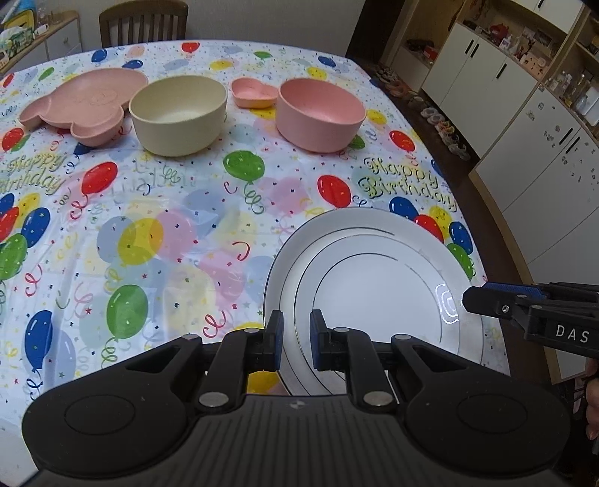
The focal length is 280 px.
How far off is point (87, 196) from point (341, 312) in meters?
0.274

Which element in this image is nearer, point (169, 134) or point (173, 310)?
point (173, 310)

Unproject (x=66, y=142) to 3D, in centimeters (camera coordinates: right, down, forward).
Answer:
(-30.1, -14.1, 25.5)

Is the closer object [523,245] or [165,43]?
[165,43]

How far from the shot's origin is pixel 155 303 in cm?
20.0

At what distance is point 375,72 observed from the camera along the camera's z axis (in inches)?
94.28

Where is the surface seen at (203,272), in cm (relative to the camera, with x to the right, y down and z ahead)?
(-7.7, 1.9, 22.3)

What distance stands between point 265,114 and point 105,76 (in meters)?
0.295

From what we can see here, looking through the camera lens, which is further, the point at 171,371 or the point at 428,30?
the point at 428,30

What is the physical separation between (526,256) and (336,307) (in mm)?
1876

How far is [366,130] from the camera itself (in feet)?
1.277

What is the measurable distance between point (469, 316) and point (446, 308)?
0.025 meters

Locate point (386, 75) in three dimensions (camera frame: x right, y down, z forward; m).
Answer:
(0.906, -1.745, 2.313)

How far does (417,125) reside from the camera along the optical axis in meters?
2.021

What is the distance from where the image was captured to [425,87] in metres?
2.089

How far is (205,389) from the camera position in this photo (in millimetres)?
63

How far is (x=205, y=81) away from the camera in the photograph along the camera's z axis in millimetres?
284

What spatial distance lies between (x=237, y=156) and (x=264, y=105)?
0.367 ft

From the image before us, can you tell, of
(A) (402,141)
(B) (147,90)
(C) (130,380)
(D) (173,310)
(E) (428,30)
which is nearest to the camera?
(C) (130,380)

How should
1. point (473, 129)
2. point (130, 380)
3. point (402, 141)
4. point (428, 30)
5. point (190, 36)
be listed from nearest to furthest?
point (130, 380), point (402, 141), point (190, 36), point (473, 129), point (428, 30)

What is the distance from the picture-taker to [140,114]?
0.841ft

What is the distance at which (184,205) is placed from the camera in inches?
9.85

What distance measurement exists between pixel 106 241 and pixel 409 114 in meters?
2.497
